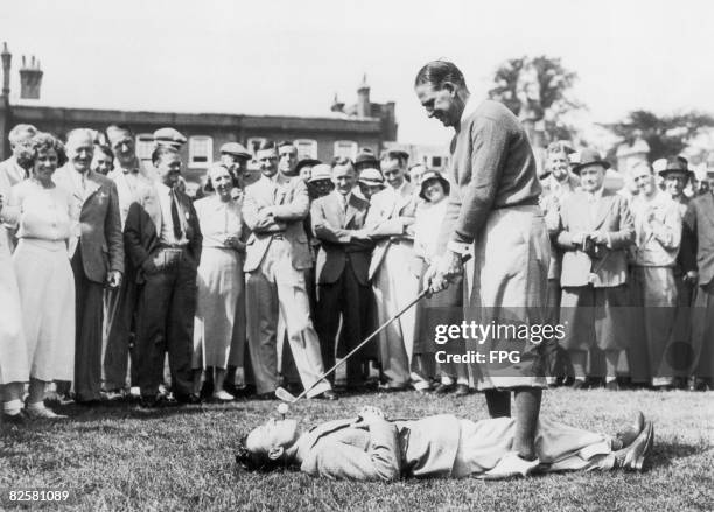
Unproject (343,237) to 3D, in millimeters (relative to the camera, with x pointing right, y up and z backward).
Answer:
(-152, 211, -10367)

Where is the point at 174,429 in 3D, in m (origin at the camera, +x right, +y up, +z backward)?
(-1.40, -1.33, -7.04)

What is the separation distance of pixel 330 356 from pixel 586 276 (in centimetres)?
306

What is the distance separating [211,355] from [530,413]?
190 inches

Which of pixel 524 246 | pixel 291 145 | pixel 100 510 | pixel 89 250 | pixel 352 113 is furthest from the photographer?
pixel 352 113

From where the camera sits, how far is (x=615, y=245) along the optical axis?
10.3 metres

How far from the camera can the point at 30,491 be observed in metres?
4.96

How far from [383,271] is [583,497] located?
19.3 feet

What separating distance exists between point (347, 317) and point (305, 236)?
3.87 ft

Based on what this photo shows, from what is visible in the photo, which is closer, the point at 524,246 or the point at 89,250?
the point at 524,246

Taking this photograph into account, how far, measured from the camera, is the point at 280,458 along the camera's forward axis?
558 centimetres

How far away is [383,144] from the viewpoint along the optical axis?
165ft

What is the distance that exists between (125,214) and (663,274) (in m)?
6.30

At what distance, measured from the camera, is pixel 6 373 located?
24.2ft

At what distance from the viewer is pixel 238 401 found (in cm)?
912

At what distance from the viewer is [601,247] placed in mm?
10477

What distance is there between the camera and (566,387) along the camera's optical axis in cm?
1044

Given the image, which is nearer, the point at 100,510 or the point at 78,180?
the point at 100,510

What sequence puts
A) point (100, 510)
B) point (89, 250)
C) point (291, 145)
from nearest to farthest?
point (100, 510)
point (89, 250)
point (291, 145)

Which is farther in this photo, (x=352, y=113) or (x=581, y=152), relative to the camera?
(x=352, y=113)

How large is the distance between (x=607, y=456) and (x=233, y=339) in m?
5.04

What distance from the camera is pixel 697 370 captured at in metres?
10.6

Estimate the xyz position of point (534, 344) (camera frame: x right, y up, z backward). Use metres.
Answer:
(1.05, -0.53, -5.43)
